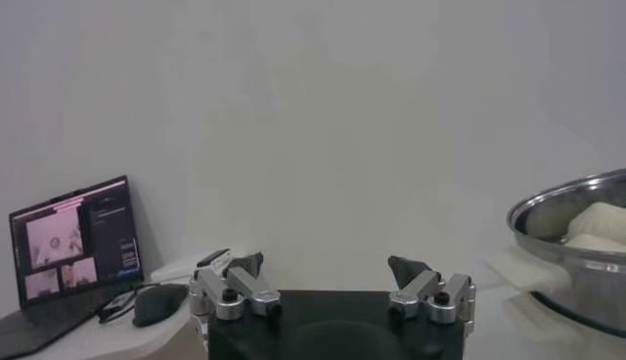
How far away does the spot at (x=373, y=152) sit from the point where this was shot?
A) 35 cm
B) 9 cm
C) 68 cm
D) 18 cm
Answer: C
The spot at (x=306, y=148): less than 100 cm from camera?
A) No
B) Yes
Answer: B
Give me the direct distance from the spot at (x=306, y=148) to the spot at (x=373, y=152).
A) 14 cm
B) 7 cm
Answer: A
What distance is the spot at (x=297, y=203) from the camera at?
A) 36 cm
B) 72 cm
C) 140 cm
D) 276 cm
Answer: B
Where along the depth axis is the spot at (x=448, y=178), counting from the camera?
A) 40 cm
B) 66 cm
Answer: B
Report the depth value at the spot at (x=538, y=241).
A) 32 cm
B) 152 cm
C) 70 cm
Answer: A
Quick one: depth of the spot at (x=559, y=336)?
A) 16 cm
B) 31 cm
Answer: B
what is distance of the spot at (x=544, y=334) to the camera
A) 32 cm
B) 21 cm
C) 47 cm
Answer: A
